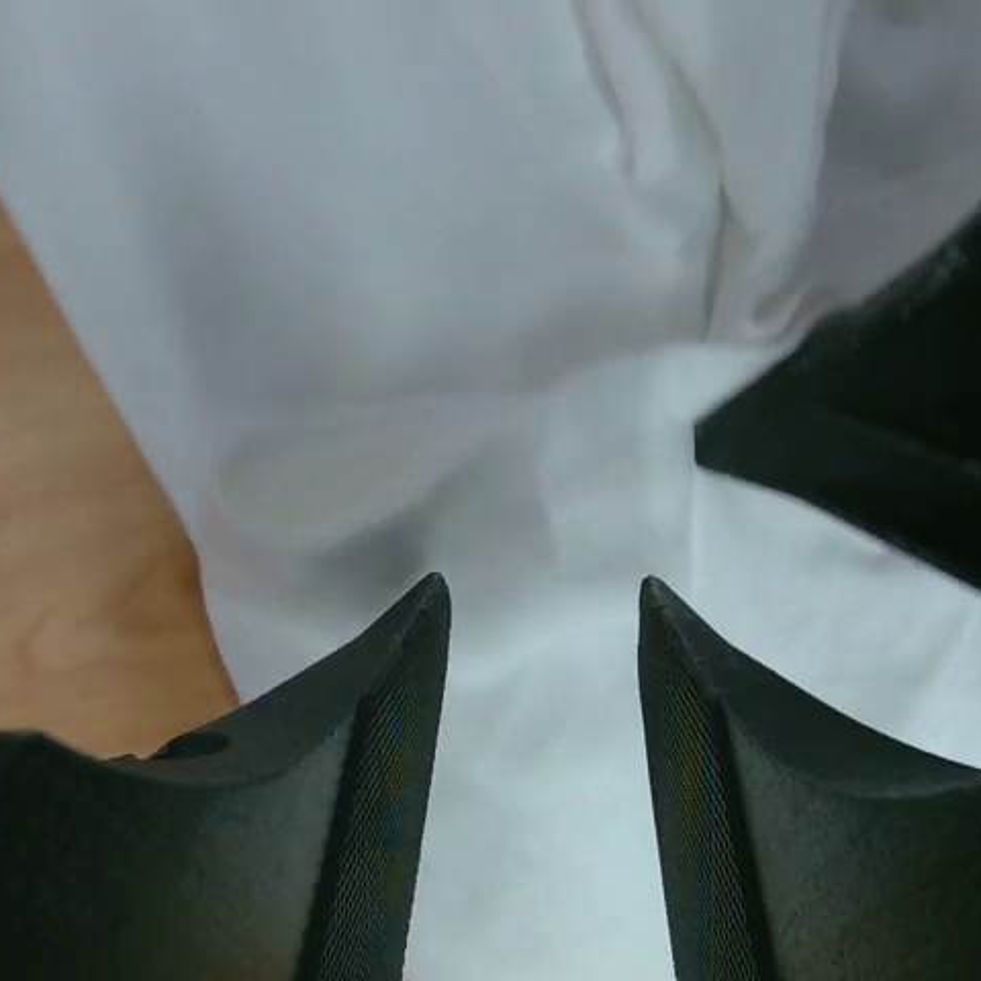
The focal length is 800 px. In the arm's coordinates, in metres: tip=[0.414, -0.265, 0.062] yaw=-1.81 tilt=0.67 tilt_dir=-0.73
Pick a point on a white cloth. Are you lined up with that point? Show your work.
White cloth: at (413, 274)
Spot straight below the gripper: (476, 534)
Error right in the picture ≈ -0.012 m
Error up in the picture ≈ 0.059 m
Picture right, in the arm's axes = (cos(yaw), sin(yaw)) = (cos(-1.81), sin(-1.81)) = (-0.237, -0.972)
Picture up, in the arm's axes = (-sin(yaw), cos(yaw)) = (0.972, -0.237)
Move = error right × picture right + error up × picture up = -0.012 × (-0.237, -0.972) + 0.059 × (0.972, -0.237) = (0.060, -0.002) m
New position = tip + move = (0.414, -0.265) + (0.060, -0.002) = (0.474, -0.267) m
Distance to move = √(0.060² + (-0.002)²) = 0.060 m
Lined up (within 0.02 m)? 0.060 ≥ 0.02, so no
